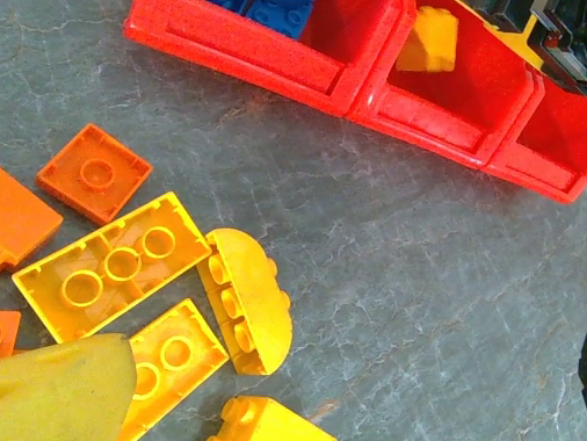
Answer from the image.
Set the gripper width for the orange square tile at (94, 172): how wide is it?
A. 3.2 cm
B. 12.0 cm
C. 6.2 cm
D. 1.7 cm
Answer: A
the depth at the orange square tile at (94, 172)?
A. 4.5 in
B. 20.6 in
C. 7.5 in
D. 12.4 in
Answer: C
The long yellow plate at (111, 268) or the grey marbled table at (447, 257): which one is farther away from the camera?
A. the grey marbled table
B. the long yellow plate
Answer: A
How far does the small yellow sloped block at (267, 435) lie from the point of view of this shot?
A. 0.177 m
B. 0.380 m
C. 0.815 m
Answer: A
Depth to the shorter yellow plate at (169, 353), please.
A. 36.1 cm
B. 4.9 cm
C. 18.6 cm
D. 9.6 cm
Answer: C
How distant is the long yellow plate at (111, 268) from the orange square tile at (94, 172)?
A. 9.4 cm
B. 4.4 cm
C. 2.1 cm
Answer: B
